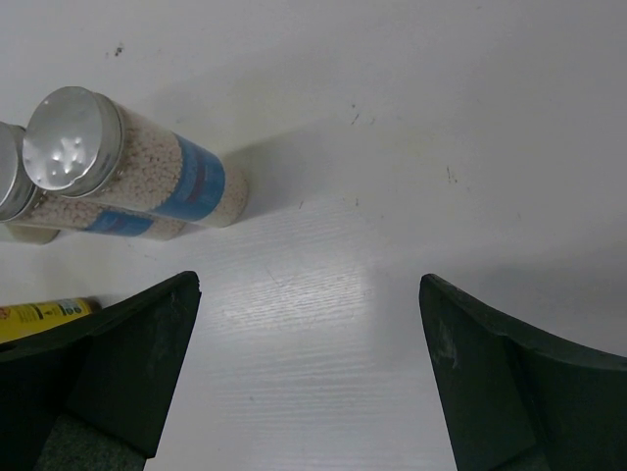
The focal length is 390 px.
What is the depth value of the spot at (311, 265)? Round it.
I'd say 0.30 m.

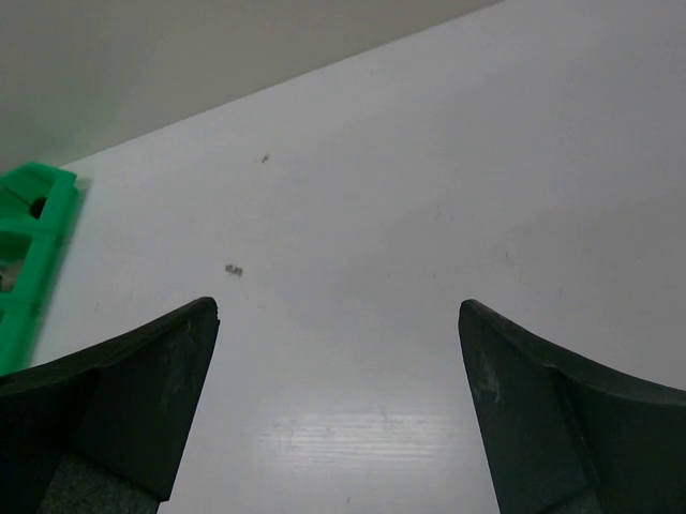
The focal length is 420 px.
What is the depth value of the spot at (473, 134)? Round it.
I'd say 0.47 m.

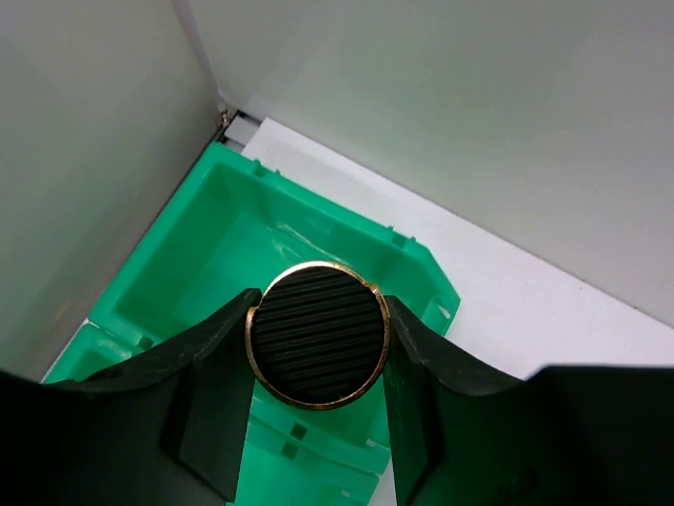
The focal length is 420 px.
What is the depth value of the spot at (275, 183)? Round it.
I'd say 0.24 m.

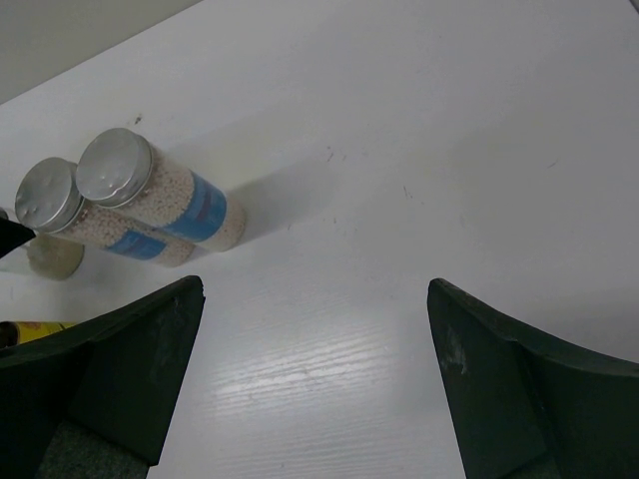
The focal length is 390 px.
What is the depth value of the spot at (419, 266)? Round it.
I'd say 0.33 m.

